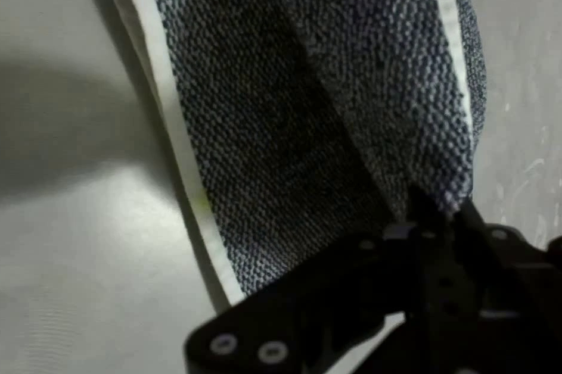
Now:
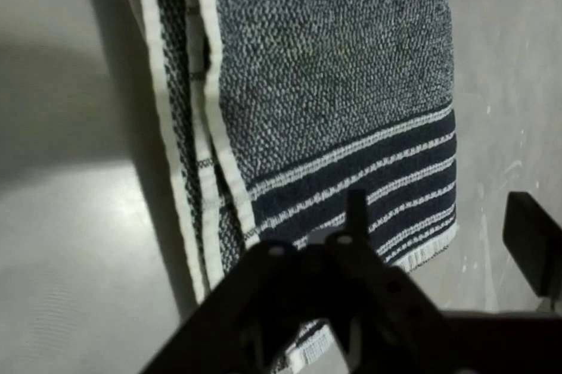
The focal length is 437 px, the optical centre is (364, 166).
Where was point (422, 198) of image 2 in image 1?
hidden
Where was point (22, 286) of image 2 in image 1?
[20, 305]
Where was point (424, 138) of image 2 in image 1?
hidden
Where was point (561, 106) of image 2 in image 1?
out of view
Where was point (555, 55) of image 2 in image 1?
out of view
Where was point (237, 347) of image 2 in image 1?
on the gripper
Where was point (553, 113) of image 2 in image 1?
out of view
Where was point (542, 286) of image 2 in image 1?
on the gripper
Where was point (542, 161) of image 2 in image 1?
out of view
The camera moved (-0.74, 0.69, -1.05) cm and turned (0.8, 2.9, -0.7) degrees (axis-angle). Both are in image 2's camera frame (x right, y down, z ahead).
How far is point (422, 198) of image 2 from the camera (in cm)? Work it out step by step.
Match in image 1: hidden, so can't triangulate
Depth by eye ~ 33.6 cm
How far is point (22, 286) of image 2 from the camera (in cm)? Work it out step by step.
Match in image 1: (20, 305)
Lens distortion: small
Corrected for the turn = (20, 305) rotated by (-0.8, -2.9, 0.7) degrees = (-21, 313)
Disparity in x = -21 - 22 = -43 px
Pixels from centre = -21 - 364 = -385 px
Depth = (focal length * move right - pixels from centre * move ahead) / disparity = (437 * (-0.74) - (-385) * (-1.05)) / (-43) = (-323.38 - 404.25) / (-43) = -727.63 / (-43) = 16.9 cm
